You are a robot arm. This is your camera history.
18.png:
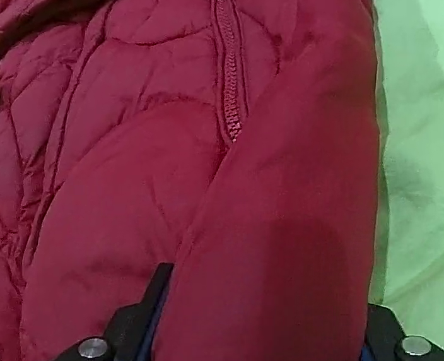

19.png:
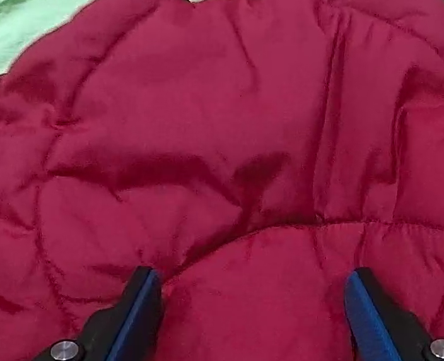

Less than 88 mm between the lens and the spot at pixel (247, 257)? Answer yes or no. No.
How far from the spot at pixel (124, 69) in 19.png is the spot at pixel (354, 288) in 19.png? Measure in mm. 130 mm.
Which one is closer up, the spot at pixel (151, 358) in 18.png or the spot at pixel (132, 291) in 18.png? The spot at pixel (151, 358) in 18.png.
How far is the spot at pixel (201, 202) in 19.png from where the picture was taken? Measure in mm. 140 mm.
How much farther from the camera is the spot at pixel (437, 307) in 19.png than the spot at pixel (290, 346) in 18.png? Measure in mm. 27 mm.
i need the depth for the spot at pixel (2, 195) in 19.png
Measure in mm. 161 mm.
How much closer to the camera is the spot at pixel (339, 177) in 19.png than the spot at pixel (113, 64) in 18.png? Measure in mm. 98 mm.
